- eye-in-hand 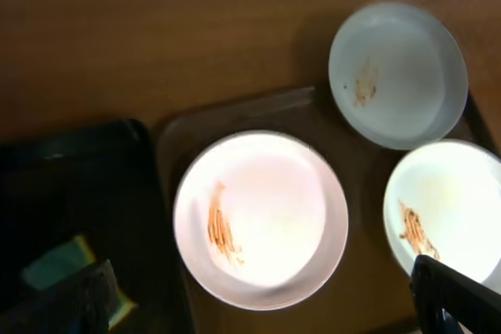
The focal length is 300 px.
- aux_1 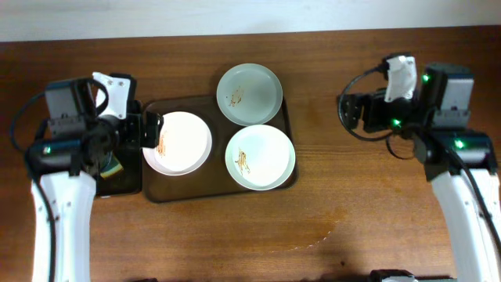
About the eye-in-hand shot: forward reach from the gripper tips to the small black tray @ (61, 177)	22.3 centimetres
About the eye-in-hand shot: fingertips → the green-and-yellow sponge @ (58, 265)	30.1 centimetres
